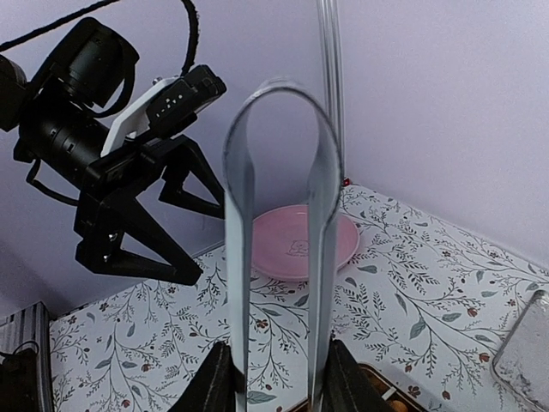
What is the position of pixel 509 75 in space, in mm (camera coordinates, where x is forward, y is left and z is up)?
(322, -365, 200)

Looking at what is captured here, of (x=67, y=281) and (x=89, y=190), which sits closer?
(x=89, y=190)

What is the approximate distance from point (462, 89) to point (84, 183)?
0.537m

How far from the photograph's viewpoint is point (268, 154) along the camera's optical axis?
1.960 ft

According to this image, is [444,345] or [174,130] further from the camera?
[444,345]

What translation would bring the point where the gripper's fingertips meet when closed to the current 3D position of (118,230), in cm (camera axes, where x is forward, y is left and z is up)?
(6.9, 9.8, 3.6)

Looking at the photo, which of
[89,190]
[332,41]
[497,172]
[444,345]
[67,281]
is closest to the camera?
[89,190]

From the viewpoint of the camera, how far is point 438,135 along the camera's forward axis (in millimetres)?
478

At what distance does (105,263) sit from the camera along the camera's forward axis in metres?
0.172

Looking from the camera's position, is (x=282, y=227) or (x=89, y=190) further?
(x=282, y=227)

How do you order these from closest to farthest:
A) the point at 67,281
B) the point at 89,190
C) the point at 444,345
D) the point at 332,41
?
the point at 89,190 → the point at 444,345 → the point at 67,281 → the point at 332,41

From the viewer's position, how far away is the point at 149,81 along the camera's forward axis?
0.406m

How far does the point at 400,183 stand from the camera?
594 mm

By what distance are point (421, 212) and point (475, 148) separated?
0.175m

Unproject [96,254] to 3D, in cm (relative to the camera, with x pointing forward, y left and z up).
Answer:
(16.7, 11.8, -3.3)

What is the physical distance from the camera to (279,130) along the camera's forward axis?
0.595 m

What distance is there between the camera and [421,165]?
0.531 m

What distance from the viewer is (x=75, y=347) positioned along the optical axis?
1.076 ft

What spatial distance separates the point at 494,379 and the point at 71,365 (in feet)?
1.791

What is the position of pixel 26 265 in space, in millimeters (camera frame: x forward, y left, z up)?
(380, 443, -110)

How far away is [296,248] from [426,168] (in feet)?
0.996

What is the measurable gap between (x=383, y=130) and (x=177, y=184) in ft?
1.546

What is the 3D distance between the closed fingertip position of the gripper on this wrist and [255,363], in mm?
260

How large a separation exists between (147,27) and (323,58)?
1.264 feet

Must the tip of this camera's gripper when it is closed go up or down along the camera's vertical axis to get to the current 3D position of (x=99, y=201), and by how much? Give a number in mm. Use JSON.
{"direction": "up", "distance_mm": 54}

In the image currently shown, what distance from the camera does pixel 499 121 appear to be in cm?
36.8

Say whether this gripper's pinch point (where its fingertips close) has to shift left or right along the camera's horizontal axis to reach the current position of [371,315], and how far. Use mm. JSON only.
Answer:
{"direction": "right", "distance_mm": 125}
